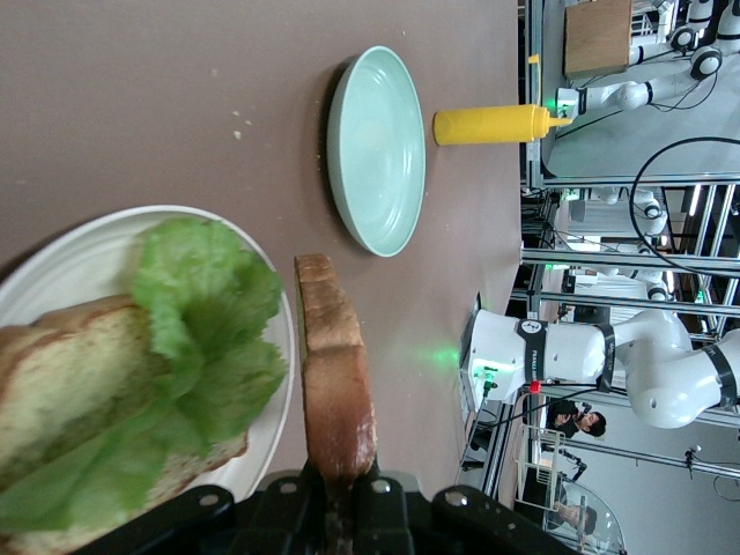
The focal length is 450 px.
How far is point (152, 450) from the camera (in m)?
0.220
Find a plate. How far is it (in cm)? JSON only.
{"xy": [376, 156], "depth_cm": 47.3}
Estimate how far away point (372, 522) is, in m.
0.097
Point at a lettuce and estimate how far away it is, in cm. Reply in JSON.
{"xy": [209, 294], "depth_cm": 24.6}
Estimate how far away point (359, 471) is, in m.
0.120
